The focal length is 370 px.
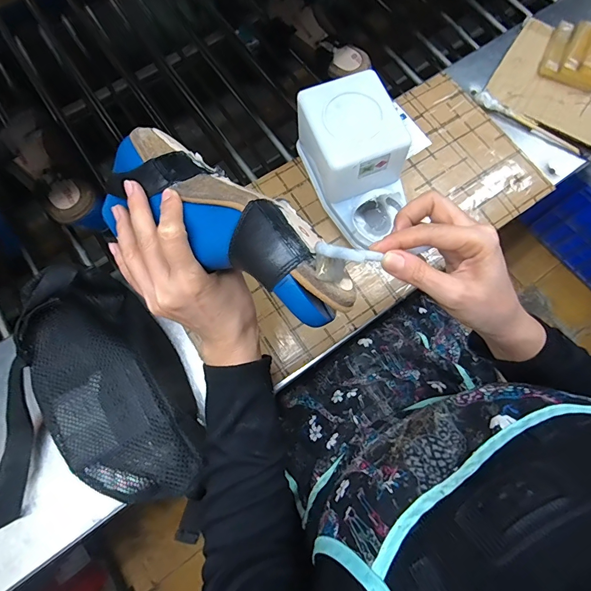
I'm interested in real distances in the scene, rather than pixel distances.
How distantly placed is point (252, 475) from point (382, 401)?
16.6 cm

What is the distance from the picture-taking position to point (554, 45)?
0.500m

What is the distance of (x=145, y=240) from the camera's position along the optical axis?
0.883 feet

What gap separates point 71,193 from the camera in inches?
19.20

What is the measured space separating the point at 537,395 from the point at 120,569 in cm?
128.7

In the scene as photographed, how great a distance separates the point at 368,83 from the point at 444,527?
1.334 ft

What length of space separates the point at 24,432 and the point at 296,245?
380 mm

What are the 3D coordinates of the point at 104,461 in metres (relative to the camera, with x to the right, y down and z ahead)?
(-0.176, 0.151, 0.363)

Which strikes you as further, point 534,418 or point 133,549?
point 133,549

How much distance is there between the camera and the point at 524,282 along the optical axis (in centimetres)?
126.4

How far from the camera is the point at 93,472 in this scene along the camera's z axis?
37.2cm

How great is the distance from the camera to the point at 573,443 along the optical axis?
0.199 metres

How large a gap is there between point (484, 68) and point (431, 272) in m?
0.465

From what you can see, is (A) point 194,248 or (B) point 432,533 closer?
(B) point 432,533

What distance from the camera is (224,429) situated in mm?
315

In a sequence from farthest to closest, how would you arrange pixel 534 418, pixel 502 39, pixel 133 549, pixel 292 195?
pixel 133 549 > pixel 502 39 > pixel 292 195 > pixel 534 418

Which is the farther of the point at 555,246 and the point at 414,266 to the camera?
the point at 555,246

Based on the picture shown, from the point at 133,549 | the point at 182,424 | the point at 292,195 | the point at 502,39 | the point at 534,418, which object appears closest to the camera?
the point at 534,418

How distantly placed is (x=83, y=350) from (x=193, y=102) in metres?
0.425

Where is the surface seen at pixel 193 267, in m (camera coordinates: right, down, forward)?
(-0.071, -0.021, 0.261)

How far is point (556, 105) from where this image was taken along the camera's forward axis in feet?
1.608

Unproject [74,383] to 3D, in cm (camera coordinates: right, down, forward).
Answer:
(-21.1, 8.2, 37.2)

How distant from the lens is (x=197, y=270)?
0.264 meters
